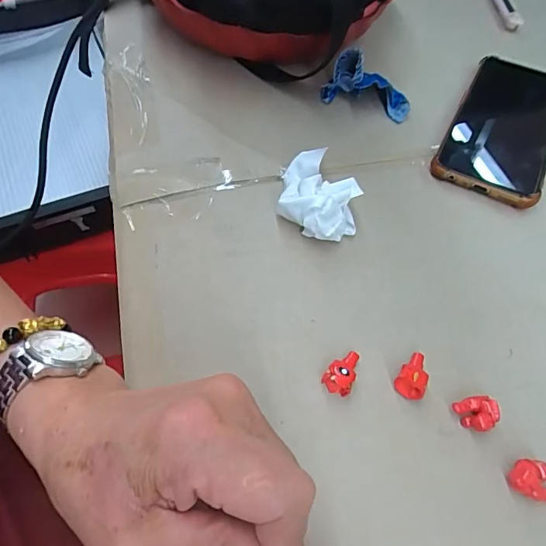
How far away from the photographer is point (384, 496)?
22.7cm

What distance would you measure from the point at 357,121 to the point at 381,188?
0.233 feet

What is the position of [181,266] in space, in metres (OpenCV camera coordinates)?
(-0.059, -0.004, 0.289)

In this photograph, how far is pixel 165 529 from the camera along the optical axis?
155mm

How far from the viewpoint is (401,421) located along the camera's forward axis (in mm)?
246

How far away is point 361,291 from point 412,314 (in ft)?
0.113

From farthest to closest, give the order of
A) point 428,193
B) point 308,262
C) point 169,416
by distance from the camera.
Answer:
point 428,193 > point 308,262 > point 169,416

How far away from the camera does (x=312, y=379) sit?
10.00 inches

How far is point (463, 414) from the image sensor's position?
24.4 cm

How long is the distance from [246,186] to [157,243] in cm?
7.5

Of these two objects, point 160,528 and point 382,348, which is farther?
point 382,348

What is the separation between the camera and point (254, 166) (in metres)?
0.326

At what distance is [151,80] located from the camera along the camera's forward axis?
0.377 metres

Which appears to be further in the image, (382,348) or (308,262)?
(308,262)

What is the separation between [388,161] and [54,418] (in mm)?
279

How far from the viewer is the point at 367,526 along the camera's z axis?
0.221 metres

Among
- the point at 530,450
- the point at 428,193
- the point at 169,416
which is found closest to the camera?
the point at 169,416

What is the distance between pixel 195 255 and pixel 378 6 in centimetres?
25.5

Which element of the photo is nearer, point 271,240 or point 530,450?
point 530,450

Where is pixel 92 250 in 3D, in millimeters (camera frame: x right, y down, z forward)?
(-247, -31, 607)

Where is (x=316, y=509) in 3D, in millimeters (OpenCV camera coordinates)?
(22, 120, 224)

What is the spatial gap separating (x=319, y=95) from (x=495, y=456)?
0.299 metres

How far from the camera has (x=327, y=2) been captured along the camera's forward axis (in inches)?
11.92
